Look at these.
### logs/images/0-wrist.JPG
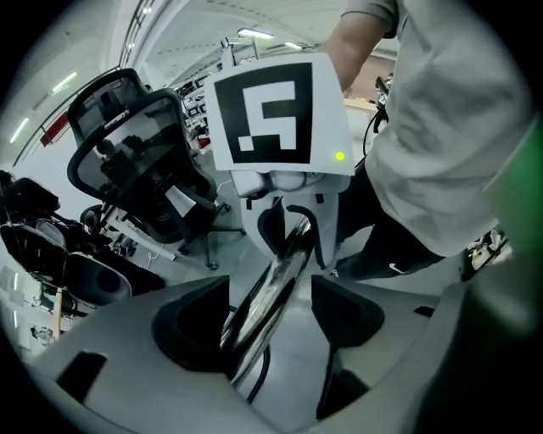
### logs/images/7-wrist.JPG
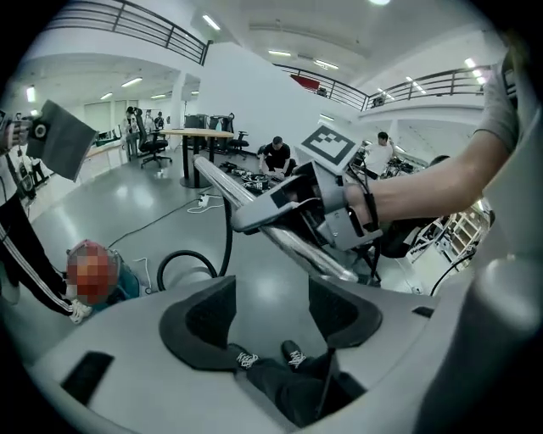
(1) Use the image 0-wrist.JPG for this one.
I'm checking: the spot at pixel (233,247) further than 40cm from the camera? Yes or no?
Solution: yes
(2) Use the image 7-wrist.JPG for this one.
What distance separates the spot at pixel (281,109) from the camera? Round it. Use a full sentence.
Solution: The spot at pixel (281,109) appears at a camera distance of 305cm.
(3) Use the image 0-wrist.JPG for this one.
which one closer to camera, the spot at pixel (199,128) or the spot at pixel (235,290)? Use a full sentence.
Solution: Of the spot at pixel (199,128) and the spot at pixel (235,290), the shallower in depth is the spot at pixel (235,290).
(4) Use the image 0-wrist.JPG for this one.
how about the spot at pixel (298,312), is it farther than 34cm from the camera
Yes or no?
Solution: yes
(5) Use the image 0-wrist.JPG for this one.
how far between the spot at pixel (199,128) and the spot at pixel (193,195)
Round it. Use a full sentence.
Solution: The distance of the spot at pixel (199,128) from the spot at pixel (193,195) is about 249cm.
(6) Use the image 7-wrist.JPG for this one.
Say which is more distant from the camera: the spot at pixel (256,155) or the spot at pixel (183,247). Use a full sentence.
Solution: Between the spot at pixel (183,247) and the spot at pixel (256,155), the one that lies farther from the camera is the spot at pixel (256,155).
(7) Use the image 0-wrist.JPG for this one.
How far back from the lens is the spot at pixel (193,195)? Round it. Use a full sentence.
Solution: From the lens, the spot at pixel (193,195) is about 61cm away.
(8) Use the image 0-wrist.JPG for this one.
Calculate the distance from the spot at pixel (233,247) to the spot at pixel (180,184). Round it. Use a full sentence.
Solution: The direct distance between the spot at pixel (233,247) and the spot at pixel (180,184) works out to 66cm.
